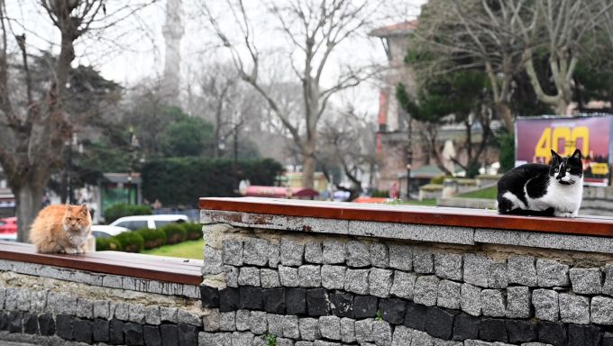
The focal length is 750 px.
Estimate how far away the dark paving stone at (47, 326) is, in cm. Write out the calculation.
Edges: (46, 314), (46, 335)
Real size: about 22.4 cm
Apparent size = 335 - 314 = 21 px
Distance = focal length * real size / apparent size = 750 * 22.4 / 21 = 800.0 cm
